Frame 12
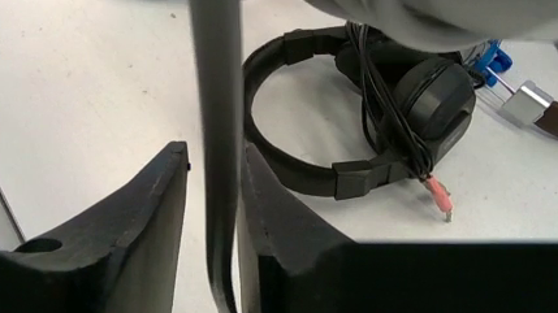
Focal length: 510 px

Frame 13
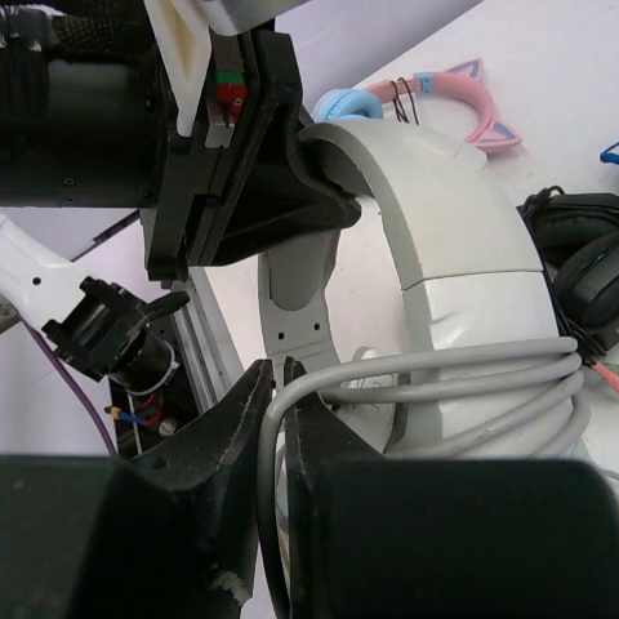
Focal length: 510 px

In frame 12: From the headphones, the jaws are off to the left as seen in the photo.
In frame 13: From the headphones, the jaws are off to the left as seen in the photo.
